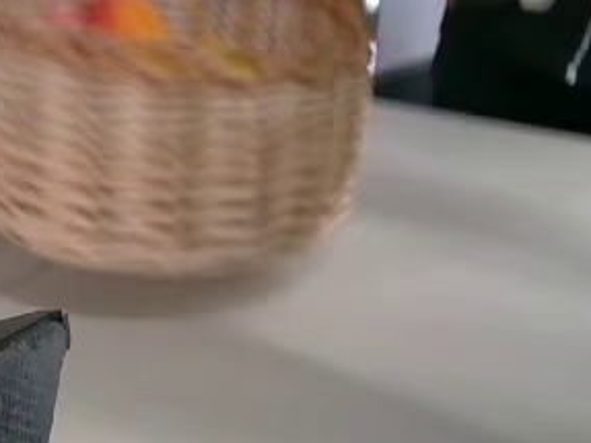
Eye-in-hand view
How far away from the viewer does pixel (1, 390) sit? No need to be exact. Around 8 cm.
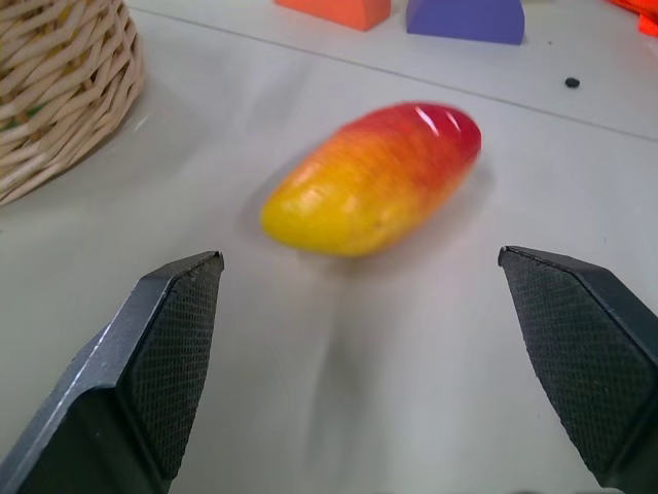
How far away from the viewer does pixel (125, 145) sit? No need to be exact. Around 24 cm.
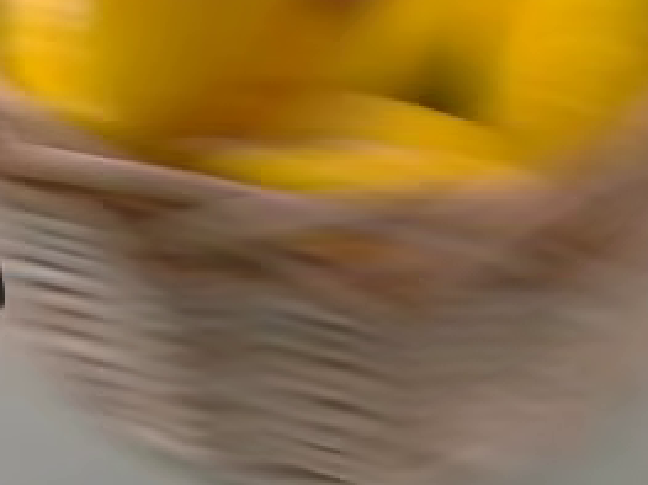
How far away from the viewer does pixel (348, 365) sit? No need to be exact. Around 15 cm.
